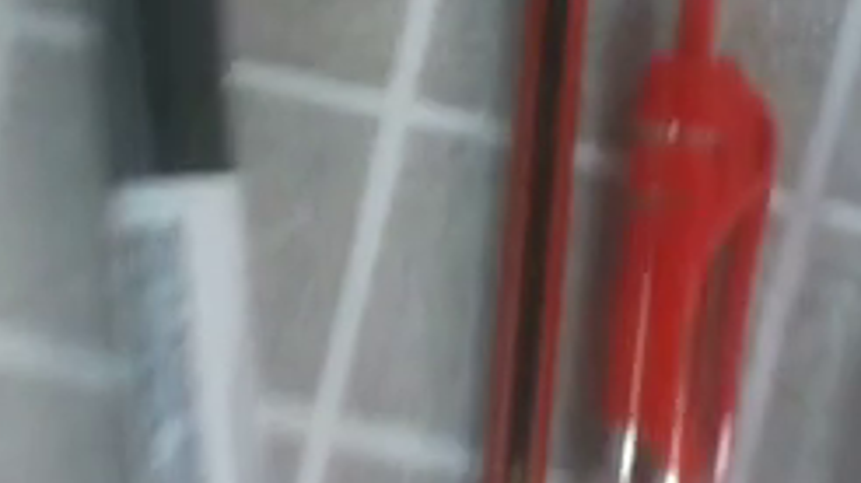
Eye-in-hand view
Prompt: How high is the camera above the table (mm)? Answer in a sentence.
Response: The camera is 250 millimeters above the table.

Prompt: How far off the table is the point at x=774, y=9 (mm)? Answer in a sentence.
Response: Relative to the table, the height of the point at x=774, y=9 is 0 millimeters.

